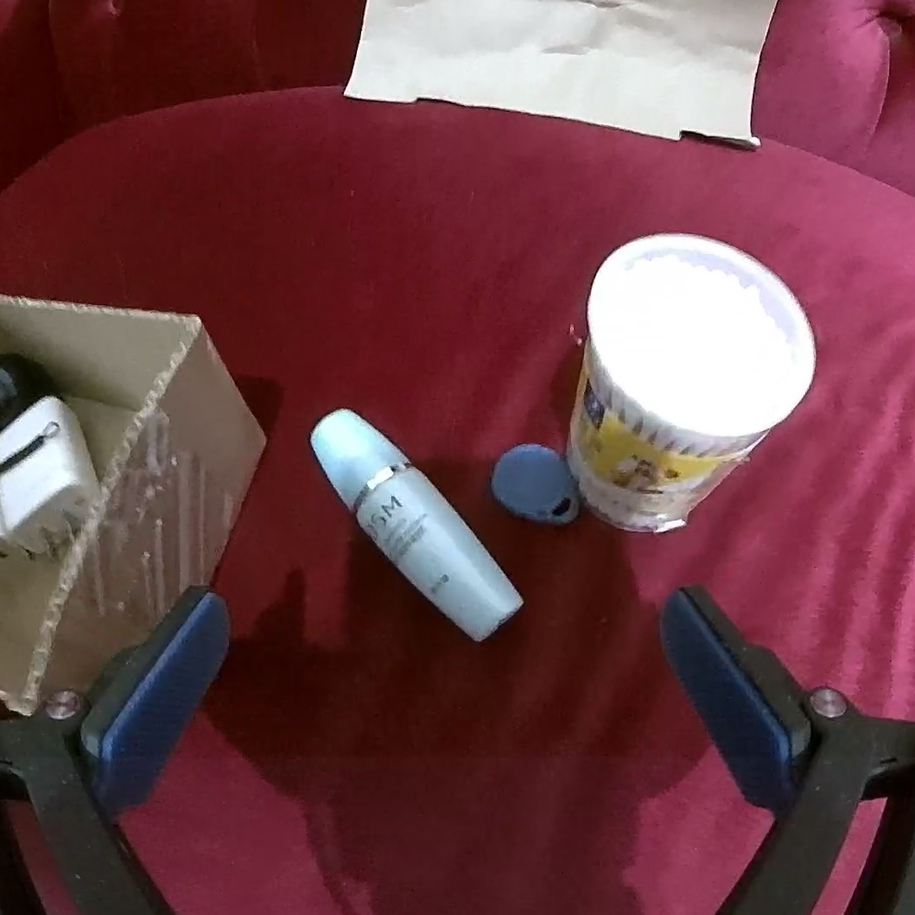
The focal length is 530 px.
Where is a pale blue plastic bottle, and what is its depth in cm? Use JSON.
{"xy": [416, 525], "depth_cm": 15.7}
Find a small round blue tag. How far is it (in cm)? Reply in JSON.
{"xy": [532, 488], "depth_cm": 18.2}
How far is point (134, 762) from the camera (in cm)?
6.2
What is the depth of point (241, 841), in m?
0.13
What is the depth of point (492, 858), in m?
0.12
